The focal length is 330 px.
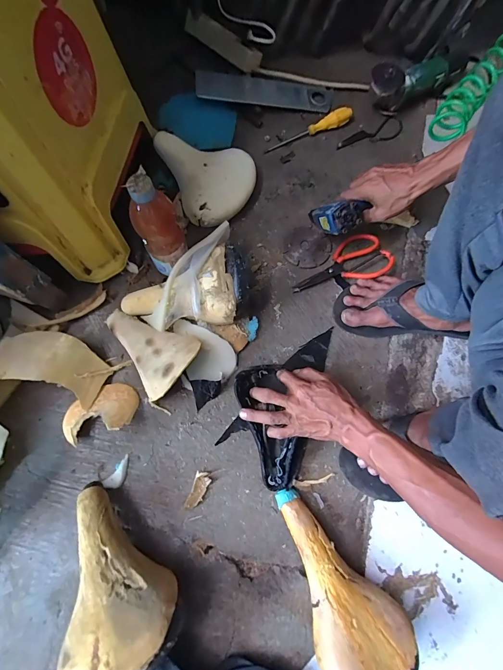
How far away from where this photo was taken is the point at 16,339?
52.5 centimetres

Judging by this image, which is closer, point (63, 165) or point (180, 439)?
point (63, 165)

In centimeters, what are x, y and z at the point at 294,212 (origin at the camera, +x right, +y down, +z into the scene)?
(9.0, -25.6, 68.8)

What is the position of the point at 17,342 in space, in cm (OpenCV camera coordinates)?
(-36.9, 1.3, 52.1)

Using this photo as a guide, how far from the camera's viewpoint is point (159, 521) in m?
0.520

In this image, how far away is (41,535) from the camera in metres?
0.506

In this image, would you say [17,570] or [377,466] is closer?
[377,466]

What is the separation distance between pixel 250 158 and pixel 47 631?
869 mm

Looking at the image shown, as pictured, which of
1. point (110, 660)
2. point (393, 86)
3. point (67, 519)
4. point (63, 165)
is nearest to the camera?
point (110, 660)

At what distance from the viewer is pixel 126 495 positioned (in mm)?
526

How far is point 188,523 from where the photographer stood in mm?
523

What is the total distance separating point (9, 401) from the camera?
0.563 metres

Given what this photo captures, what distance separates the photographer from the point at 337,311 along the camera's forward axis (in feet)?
2.046

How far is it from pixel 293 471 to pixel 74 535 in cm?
35.1

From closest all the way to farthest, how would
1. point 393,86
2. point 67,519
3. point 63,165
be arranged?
point 63,165
point 67,519
point 393,86

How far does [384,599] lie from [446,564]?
0.400 ft

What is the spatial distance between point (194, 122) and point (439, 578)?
95.9 cm

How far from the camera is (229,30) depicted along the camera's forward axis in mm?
778

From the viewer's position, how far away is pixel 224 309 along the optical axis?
1.802 feet

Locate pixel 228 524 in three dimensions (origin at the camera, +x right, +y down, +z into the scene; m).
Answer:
(-0.037, 0.299, 0.521)

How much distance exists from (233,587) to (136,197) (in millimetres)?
574

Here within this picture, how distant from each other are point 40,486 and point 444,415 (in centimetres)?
63.7

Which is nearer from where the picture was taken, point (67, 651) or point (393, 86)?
point (67, 651)
